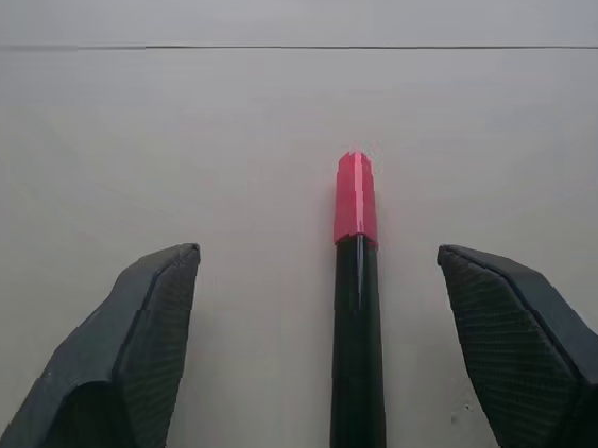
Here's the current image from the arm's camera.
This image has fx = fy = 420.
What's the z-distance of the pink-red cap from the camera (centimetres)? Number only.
11.9

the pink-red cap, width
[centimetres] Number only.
1.1

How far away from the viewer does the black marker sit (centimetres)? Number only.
9.1

